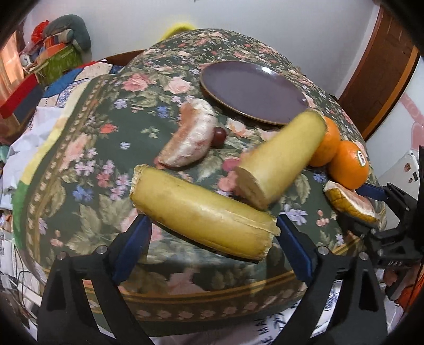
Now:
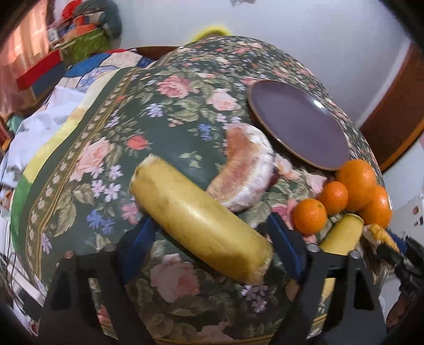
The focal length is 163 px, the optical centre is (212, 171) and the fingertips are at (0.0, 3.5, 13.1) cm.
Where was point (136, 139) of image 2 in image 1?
[106, 126]
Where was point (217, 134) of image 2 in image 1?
[172, 112]
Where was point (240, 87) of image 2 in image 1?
[194, 72]
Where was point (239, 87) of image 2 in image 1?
[194, 72]
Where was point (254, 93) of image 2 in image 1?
[206, 74]
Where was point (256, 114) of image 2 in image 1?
[207, 90]
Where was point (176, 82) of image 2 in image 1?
[138, 79]
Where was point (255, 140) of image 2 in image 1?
[197, 107]
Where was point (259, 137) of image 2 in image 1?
[201, 104]
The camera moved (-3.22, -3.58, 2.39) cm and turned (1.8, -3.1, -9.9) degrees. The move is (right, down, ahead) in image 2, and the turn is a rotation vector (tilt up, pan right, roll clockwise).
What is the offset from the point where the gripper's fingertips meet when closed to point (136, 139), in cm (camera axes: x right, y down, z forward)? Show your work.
Same point in image 1: (106, 126)
Lens distortion: too large to triangulate
Depth by eye ≈ 14.3 cm
Right of the camera ≈ -7.4 cm
Down from the camera ≈ -3.0 cm
From the fingertips = (right, down, depth) - fingertips = (-7.4, -3.0, 14.3) - (0.0, 3.5, 13.1) = (-7.4, -6.5, 1.2) cm
Between the fingers? no
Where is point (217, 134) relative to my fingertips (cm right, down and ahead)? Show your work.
Same point in image 1: (172, 112)
Lens distortion: too large to triangulate
Depth by eye ≈ 17.2 cm
Right of the camera = (x - centre x) × depth / focal length = (217 - 212) × 17.2 / 163 = 0.5 cm
Down from the camera = (y - centre y) × depth / focal length = (134 - 171) × 17.2 / 163 = -3.9 cm
From the fingertips = (right, down, depth) - fingertips = (0.5, -3.9, 17.2) - (0.0, 3.5, 13.1) = (0.5, -7.4, 4.1) cm
Between the fingers? no
